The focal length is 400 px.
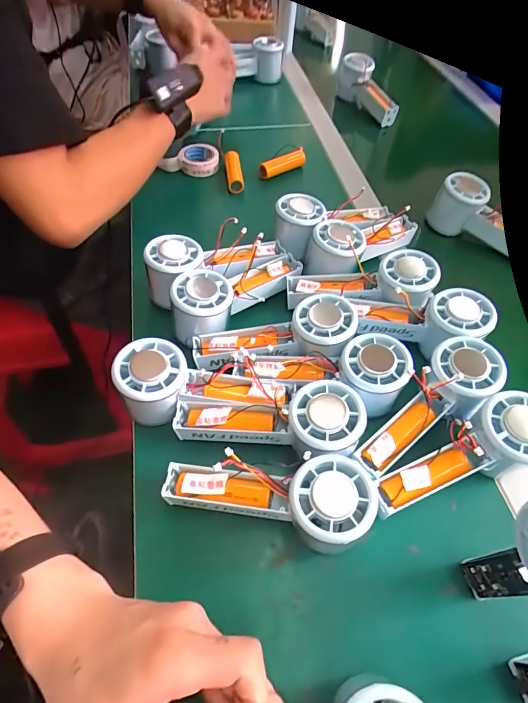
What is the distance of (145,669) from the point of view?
199mm

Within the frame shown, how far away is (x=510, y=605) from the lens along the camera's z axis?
0.282 m

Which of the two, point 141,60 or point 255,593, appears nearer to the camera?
point 255,593

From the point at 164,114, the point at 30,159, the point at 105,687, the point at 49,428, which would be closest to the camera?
the point at 105,687

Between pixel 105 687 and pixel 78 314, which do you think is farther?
pixel 78 314

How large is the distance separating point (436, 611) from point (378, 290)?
0.909 ft

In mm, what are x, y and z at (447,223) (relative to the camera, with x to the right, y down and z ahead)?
(239, -167, 517)

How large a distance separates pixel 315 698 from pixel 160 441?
8.29 inches

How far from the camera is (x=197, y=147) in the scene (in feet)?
1.880

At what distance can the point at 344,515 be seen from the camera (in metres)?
0.258

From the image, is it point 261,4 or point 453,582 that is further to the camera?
point 261,4

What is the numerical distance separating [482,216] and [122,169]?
0.431 metres

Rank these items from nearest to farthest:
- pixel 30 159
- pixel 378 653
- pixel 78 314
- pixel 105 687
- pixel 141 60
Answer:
1. pixel 105 687
2. pixel 378 653
3. pixel 30 159
4. pixel 78 314
5. pixel 141 60

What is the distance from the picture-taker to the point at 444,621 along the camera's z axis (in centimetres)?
28.0

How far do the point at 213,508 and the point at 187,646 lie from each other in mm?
99

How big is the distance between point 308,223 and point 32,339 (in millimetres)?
479

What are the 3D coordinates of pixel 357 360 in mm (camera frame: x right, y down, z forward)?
(78, 8, 331)

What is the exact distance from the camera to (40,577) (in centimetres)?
25.0

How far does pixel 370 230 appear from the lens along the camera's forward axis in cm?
45.8

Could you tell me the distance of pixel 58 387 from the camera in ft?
3.033

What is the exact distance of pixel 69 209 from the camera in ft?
1.358

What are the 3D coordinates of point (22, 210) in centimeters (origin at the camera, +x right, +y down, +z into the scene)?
(-25.1, -14.6, 41.2)

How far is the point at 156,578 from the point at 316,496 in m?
0.140
